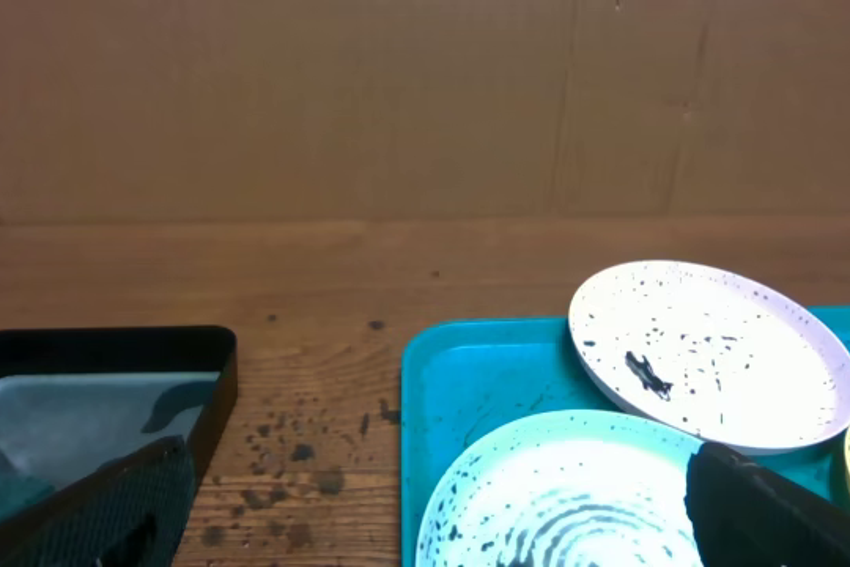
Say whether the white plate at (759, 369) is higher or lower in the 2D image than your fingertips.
The white plate at (759, 369) is higher in the 2D image.
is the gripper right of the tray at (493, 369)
no
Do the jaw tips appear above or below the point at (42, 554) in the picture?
In the picture, the jaw tips are above the point at (42, 554).
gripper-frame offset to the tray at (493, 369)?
Measured from the fingertips in the gripper frame, the tray at (493, 369) lies 0.038 meters to the right, 0.145 meters down and 0.234 meters forward.
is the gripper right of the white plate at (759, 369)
no
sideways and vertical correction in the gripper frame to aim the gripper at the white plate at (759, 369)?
It's 0.222 meters to the right and 0.136 meters down in the gripper's frame.
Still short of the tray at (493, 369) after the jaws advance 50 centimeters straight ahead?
no
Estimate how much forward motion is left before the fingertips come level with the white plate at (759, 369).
Still 0.221 meters.
